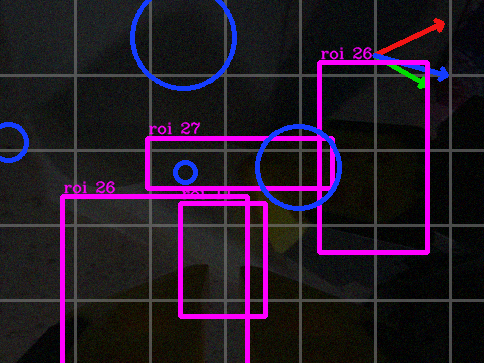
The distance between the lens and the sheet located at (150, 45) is 0.105 meters.
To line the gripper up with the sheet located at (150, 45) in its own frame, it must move 0.056 meters up.
